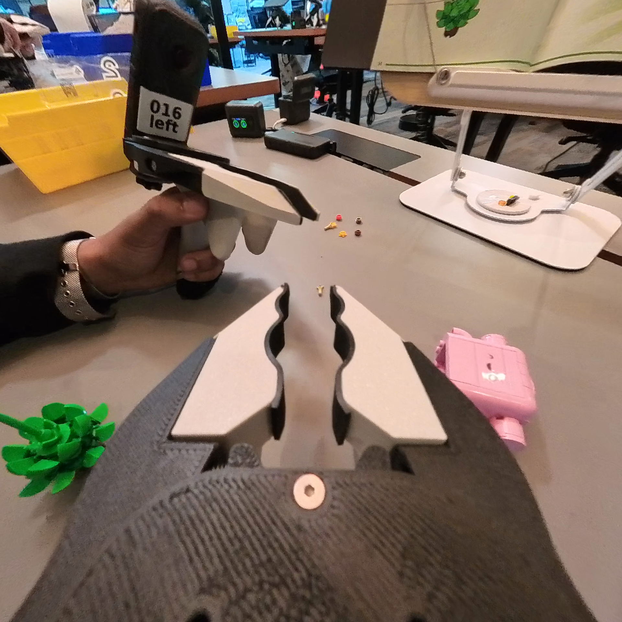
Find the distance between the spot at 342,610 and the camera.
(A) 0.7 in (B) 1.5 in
B
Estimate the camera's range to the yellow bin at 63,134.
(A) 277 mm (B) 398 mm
B
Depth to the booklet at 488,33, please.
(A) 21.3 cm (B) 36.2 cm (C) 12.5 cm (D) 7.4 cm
A
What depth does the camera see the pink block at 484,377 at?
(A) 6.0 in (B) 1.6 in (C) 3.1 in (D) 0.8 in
A
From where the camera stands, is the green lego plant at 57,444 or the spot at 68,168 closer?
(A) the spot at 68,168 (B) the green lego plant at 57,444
B
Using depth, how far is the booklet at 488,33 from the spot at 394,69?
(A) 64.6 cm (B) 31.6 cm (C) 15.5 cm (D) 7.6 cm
D
